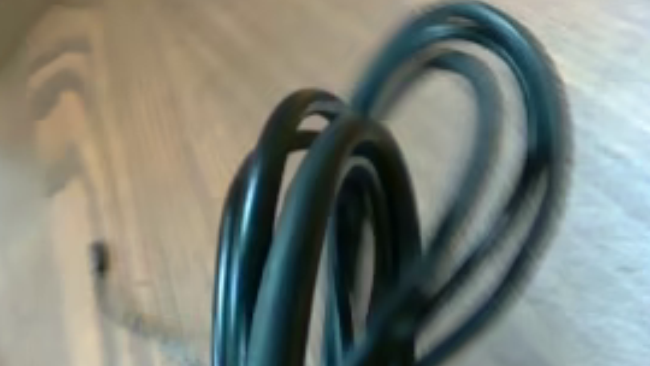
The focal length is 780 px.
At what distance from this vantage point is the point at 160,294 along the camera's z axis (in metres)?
0.407

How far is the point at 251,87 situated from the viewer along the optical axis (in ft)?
1.478

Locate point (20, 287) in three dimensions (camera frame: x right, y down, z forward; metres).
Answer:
(-0.209, 0.072, 0.523)

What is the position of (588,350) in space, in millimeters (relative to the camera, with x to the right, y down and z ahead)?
(79, 50, 249)

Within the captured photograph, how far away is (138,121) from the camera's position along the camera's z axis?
0.526m

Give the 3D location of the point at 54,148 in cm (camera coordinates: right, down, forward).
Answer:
(-21.6, -2.8, 60.2)

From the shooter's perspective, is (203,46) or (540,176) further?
(203,46)

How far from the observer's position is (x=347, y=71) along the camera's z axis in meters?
0.396

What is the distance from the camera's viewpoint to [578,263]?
264 millimetres

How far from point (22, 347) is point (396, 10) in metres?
0.305

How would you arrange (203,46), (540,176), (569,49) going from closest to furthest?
(540,176) < (569,49) < (203,46)

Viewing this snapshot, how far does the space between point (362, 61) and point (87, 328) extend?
0.215 m

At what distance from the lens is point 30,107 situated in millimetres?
688

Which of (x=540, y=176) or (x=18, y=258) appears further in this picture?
(x=18, y=258)

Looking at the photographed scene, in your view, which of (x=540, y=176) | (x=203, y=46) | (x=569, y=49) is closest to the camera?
(x=540, y=176)

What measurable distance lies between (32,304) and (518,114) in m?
0.339

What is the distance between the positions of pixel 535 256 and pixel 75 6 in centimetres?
60.4

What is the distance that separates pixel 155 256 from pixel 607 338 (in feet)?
0.838

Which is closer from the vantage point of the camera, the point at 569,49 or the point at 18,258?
the point at 569,49

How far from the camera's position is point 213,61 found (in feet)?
1.632

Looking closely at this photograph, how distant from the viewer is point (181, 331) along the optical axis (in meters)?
0.381

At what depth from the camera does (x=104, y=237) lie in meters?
0.477

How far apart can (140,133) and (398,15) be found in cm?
20.8
